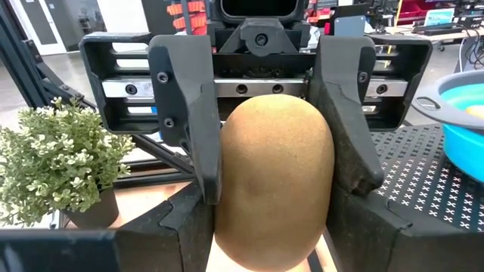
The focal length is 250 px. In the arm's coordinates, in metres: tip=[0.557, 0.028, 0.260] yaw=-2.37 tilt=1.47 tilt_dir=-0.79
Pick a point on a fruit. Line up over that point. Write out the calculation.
Fruit: pixel (276, 174)
Spot straight below the gripper: (266, 179)
Gap right in the image ≈ 0.002 m
Gap up in the image ≈ -0.022 m (measured in the arm's xy plane; from this camera angle, the point appears above the landing spot)
Image right, in the arm's axes = (cos(yaw), sin(yaw)) = (cos(-2.37), sin(-2.37)) = (-0.717, -0.697)
Image up, in the arm's axes = (-sin(yaw), cos(yaw)) = (0.697, -0.717)
Move = gap right × image right + gap up × image up = 0.002 × (-0.717, -0.697) + (-0.022) × (0.697, -0.717) = (-0.017, 0.014) m
Goal = tip + move = (0.557, 0.028) + (-0.017, 0.014) = (0.540, 0.042) m
Distance to move = √((-0.017)² + 0.014²) = 0.022 m
Already lined up (within 0.02 m)? 0.022 ≥ 0.02, so no
